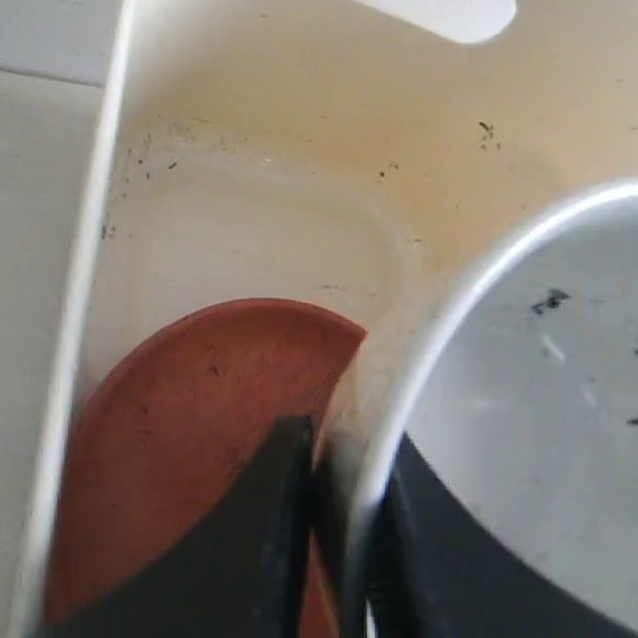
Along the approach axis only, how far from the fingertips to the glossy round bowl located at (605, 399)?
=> 3.9 centimetres.
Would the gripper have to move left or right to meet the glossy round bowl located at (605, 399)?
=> Right.
